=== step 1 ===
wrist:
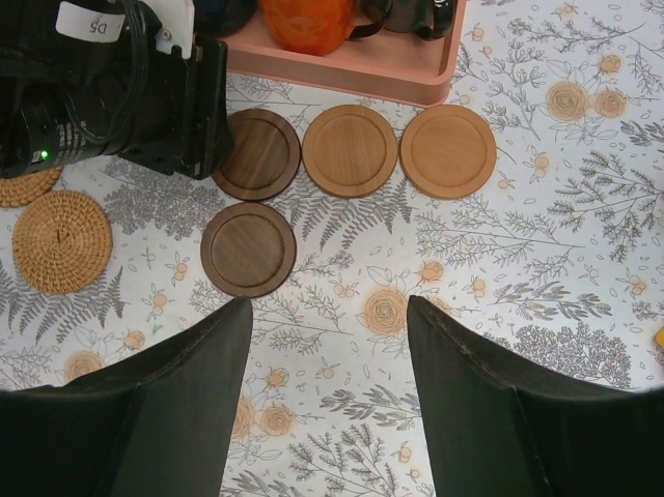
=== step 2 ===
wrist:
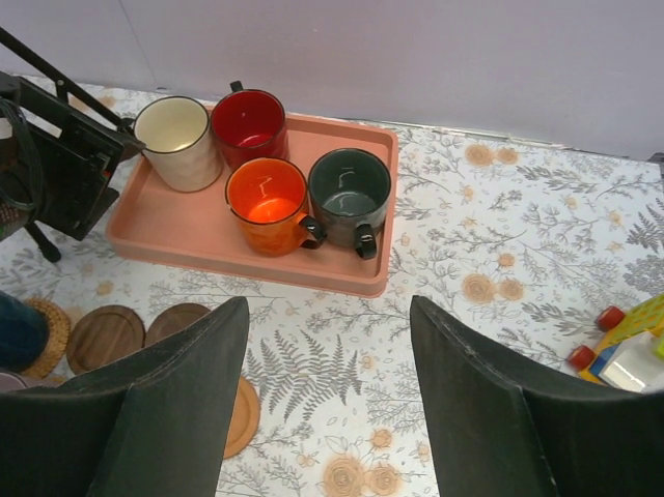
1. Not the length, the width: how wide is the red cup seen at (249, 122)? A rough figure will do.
about 3 inches
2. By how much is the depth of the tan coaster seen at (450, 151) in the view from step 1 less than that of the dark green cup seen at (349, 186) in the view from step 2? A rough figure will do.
4 inches
